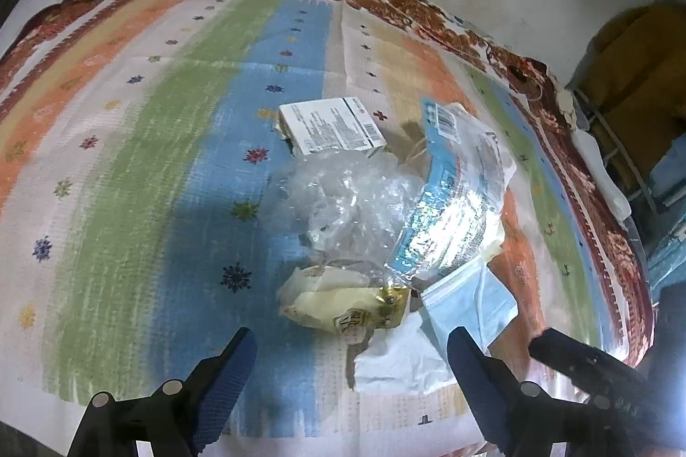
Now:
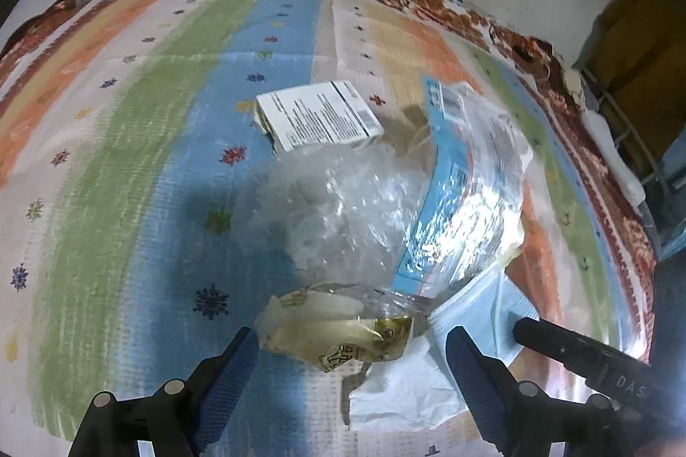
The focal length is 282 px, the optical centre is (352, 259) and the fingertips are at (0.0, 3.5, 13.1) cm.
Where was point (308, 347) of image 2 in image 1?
[324, 310]
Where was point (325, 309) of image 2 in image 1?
[339, 280]
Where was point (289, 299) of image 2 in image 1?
[311, 271]
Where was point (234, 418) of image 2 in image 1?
[252, 379]
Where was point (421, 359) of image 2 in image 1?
[415, 331]
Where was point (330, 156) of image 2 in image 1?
[347, 159]
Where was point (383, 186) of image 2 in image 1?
[389, 185]
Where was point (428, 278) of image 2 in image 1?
[421, 262]
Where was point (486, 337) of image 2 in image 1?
[470, 316]
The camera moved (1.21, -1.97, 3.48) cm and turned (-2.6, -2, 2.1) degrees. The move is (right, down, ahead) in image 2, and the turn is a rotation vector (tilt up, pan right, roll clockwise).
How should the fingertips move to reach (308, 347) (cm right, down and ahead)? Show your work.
Match in image 1: (324, 310)
Lens distortion: small
Corrected for the turn = (324, 310) rotated by (2.6, 2, -2.1) degrees = (336, 298)
Shift in y = 298 - 347 = -49 px
Pixels from centre = 298 - 259 = 39 px
Depth = (focal length · move down - pixels from centre · move ahead) / shift = (282 · (-1.97) - 39 · 3.48) / (-49) = (-555.54 - 135.72) / (-49) = -691.26 / (-49) = 14.1 cm
Right of the camera ≈ -2.3 cm
Down from the camera ≈ 4.6 cm
From the fingertips = (right, down, depth) - fingertips = (-2.3, 4.6, 14.1) - (0.0, 3.5, 13.1) = (-2.3, 1.1, 1.0) cm
Between the fingers? maybe
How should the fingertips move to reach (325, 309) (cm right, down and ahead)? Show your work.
Match in image 1: (339, 280)
Lens distortion: small
Corrected for the turn = (339, 280) rotated by (2.6, 2, -2.1) degrees = (349, 267)
Shift in y = 267 - 309 = -42 px
Pixels from centre = 267 - 259 = 8 px
Depth = (focal length · move down - pixels from centre · move ahead) / shift = (282 · (-1.97) - 8 · 3.48) / (-42) = (-555.54 - 27.84) / (-42) = -583.38 / (-42) = 13.9 cm
Right of the camera = (x - centre x) · depth / focal length = (325 - 352) · 13.9 / 282 = -1.3 cm
Down from the camera = (y - centre y) · depth / focal length = (309 - 259) · 13.9 / 282 = 2.5 cm
From the fingertips = (right, down, depth) - fingertips = (-1.3, 2.5, 13.9) - (0.0, 3.5, 13.1) = (-1.3, -1.0, 0.8) cm
Between the fingers? maybe
